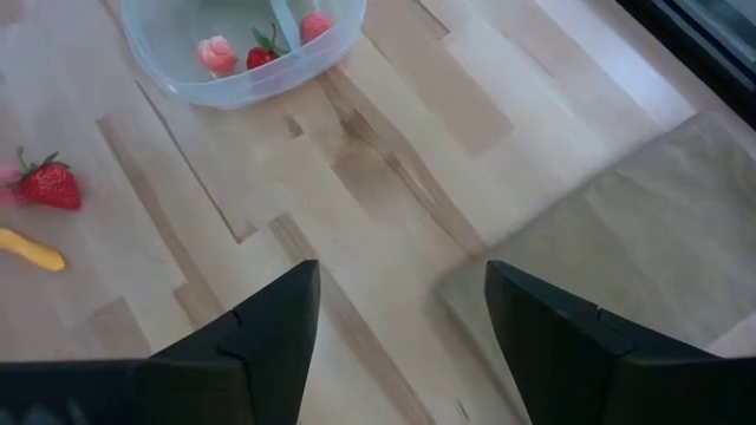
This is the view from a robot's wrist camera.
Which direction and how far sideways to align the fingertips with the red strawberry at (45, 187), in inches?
9.6 inches left

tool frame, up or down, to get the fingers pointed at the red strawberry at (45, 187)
down

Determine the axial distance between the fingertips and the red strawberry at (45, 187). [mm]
162 millimeters

